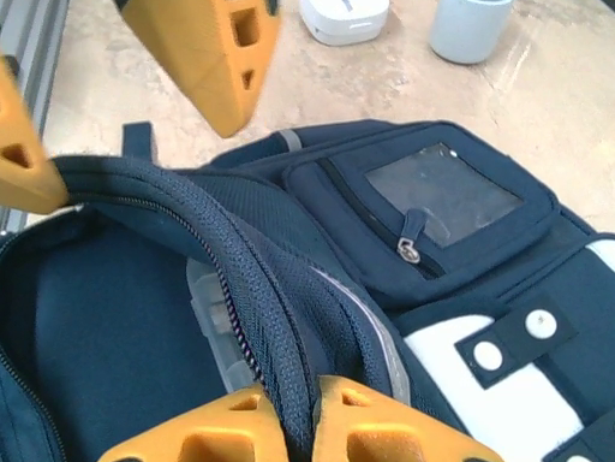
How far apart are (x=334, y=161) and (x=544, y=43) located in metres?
0.415

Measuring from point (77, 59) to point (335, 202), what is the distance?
364 mm

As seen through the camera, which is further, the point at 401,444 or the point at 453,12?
the point at 453,12

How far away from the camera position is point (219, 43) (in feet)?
0.377

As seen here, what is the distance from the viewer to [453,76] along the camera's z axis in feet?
1.720

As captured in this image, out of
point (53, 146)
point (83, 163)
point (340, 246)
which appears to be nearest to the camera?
point (83, 163)

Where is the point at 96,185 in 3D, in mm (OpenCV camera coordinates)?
(-47, -10, 104)

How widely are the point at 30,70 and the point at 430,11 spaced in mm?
482

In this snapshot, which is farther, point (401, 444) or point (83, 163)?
point (83, 163)

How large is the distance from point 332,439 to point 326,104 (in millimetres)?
440

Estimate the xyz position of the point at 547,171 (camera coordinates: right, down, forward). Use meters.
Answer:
(0.225, -0.056, 0.439)

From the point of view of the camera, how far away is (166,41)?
122 millimetres

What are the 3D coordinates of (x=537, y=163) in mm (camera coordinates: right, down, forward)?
(219, -65, 445)

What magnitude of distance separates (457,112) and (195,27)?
41.8 cm

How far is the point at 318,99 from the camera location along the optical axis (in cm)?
48.3

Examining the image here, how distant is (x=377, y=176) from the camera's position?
33.4 cm

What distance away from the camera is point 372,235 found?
0.294 m

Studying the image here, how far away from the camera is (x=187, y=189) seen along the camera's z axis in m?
0.099

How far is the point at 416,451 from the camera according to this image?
0.068 m

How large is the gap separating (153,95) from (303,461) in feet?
1.500

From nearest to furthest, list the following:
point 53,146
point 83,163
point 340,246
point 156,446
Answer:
1. point 156,446
2. point 83,163
3. point 340,246
4. point 53,146

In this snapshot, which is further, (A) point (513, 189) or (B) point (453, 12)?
(B) point (453, 12)

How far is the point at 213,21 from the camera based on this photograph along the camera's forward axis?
11.2 centimetres
